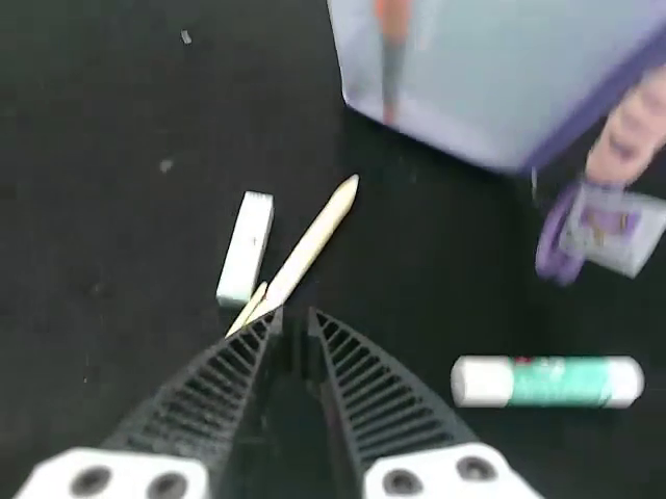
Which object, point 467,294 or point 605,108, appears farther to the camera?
point 467,294

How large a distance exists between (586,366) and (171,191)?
234mm

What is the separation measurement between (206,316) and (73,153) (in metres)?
0.13

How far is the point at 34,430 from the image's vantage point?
211 mm

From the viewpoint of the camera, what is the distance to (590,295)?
253mm

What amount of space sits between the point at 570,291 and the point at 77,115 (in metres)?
0.30

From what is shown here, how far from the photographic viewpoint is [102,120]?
0.29m

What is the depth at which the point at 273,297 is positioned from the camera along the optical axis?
23.4 cm

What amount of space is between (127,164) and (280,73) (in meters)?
0.11

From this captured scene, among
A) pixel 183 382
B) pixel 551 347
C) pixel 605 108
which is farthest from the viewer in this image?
pixel 551 347

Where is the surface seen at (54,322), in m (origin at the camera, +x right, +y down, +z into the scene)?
(-0.142, 0.036, 0.232)

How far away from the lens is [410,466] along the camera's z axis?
7.7 cm

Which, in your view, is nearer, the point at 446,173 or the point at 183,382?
the point at 183,382

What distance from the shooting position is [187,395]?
97 mm

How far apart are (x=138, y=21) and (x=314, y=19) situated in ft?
0.40

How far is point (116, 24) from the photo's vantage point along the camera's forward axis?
32.4 cm

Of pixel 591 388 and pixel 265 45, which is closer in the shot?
pixel 591 388

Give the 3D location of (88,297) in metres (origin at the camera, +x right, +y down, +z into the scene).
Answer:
(-0.129, 0.024, 0.239)

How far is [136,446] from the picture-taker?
0.08 metres

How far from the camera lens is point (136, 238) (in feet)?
0.84

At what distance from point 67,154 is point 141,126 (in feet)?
0.15

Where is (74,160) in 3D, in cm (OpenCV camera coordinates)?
(-15.5, -5.2, 27.3)

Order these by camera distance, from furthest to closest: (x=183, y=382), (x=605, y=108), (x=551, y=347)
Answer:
(x=551, y=347), (x=605, y=108), (x=183, y=382)
